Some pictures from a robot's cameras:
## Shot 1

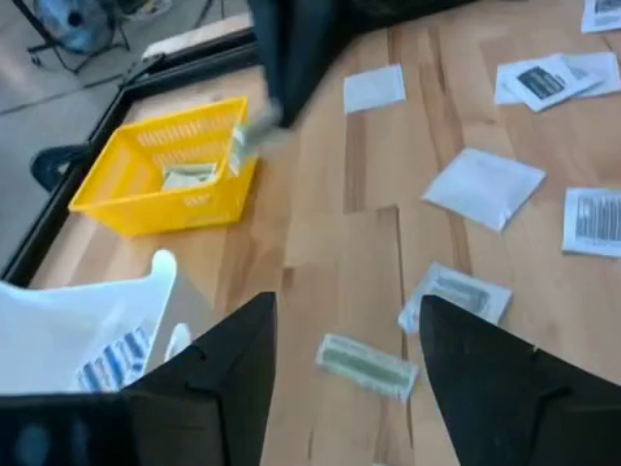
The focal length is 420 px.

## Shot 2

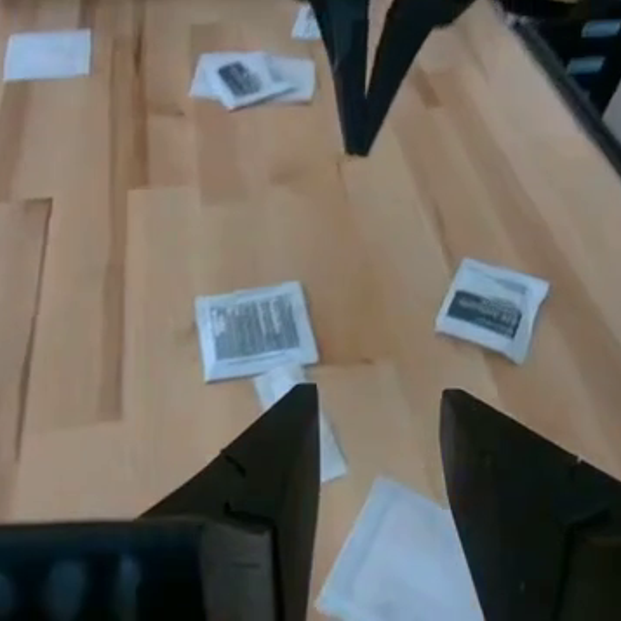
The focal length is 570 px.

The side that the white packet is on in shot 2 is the right.
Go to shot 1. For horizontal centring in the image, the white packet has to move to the left.
